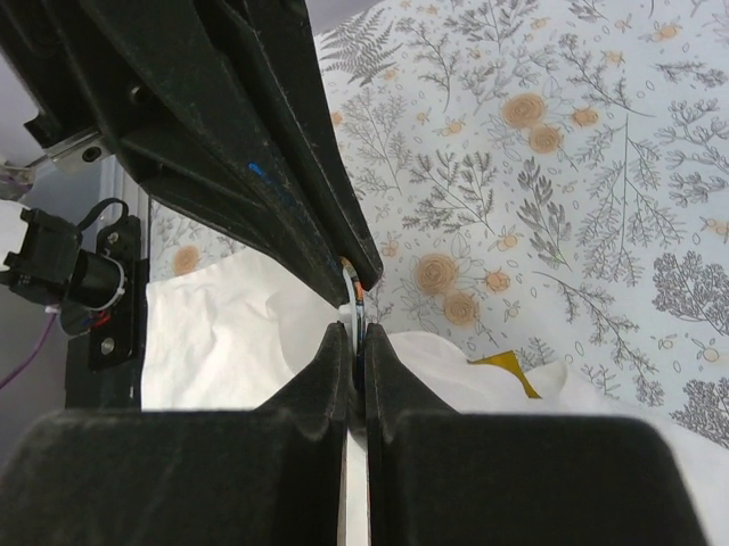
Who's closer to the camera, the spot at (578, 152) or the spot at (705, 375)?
the spot at (705, 375)
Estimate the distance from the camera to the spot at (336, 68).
544 millimeters
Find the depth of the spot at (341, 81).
534 millimeters
